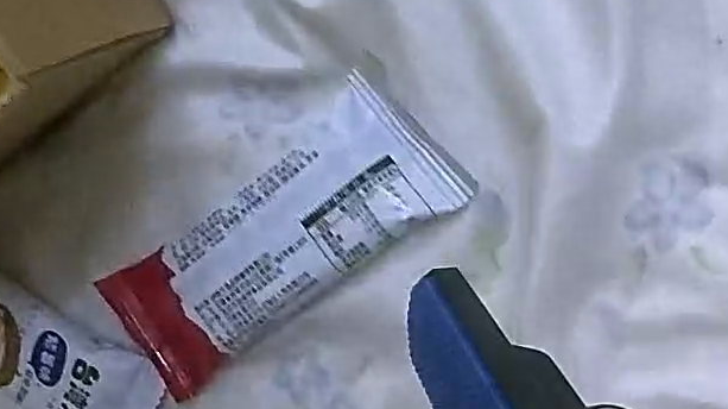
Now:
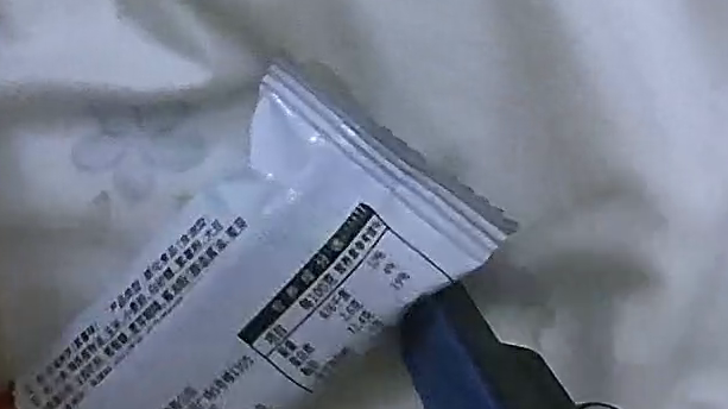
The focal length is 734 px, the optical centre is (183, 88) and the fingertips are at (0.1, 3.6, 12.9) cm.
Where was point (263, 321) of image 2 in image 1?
[316, 215]
